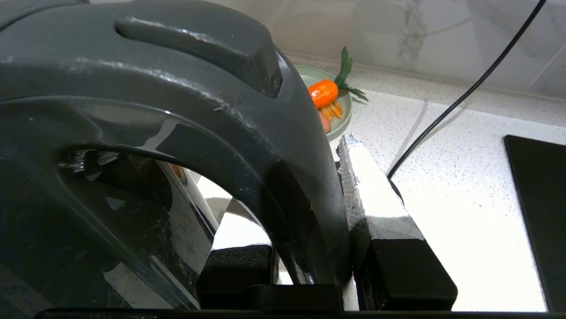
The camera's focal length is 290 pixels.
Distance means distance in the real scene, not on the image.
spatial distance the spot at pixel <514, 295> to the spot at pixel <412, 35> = 16.0 in
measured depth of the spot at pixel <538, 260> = 14.2 in
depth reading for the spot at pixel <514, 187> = 17.0 in
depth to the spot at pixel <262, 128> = 2.4 in
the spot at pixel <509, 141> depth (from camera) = 18.9 in
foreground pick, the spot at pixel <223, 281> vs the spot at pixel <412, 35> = the spot at pixel <223, 281>
